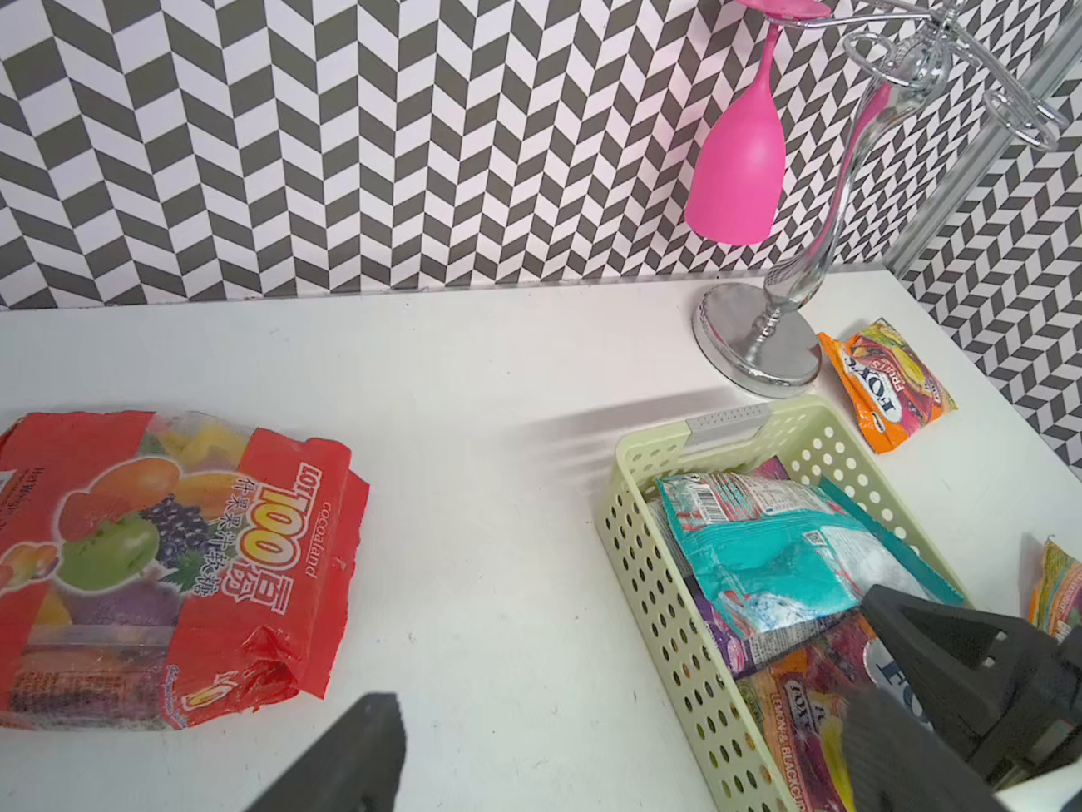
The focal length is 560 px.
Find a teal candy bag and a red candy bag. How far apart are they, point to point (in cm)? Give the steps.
Teal candy bag: pixel (785, 553), depth ~ 36.1 cm
Red candy bag: pixel (125, 588), depth ~ 26.2 cm
Offset across the image ~ 34.4 cm
Depth offset = 36.1 - 26.2 = 9.9 cm
Straight-line distance = sqrt(offset across the image**2 + depth offset**2) = sqrt(34.4**2 + 9.9**2) = 35.8 cm
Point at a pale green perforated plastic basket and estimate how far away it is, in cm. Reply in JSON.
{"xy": [796, 428], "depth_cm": 48.0}
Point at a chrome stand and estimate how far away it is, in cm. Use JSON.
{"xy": [752, 332], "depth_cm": 61.1}
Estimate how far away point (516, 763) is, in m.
0.317
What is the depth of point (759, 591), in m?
0.342
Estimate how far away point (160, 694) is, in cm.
25.0
